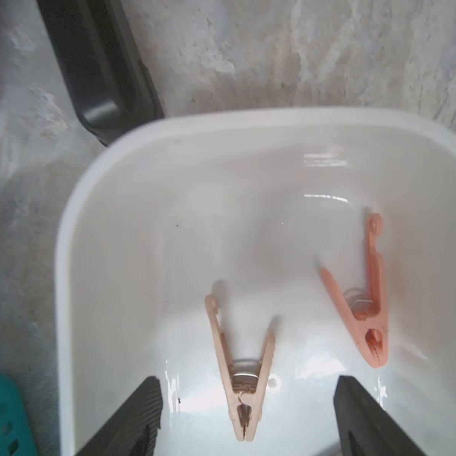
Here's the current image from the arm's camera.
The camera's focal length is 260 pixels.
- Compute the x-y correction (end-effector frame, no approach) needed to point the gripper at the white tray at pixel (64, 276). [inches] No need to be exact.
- Left: 3 in, then up: 1 in
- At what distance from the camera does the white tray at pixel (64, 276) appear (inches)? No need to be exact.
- 4 in
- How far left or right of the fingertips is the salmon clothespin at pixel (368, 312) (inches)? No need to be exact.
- Right: 3 in
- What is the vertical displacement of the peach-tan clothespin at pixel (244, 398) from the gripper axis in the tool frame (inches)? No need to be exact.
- Down: 2 in
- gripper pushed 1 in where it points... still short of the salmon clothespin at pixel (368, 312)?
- Yes
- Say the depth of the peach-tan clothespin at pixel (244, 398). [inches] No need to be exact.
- 6 in
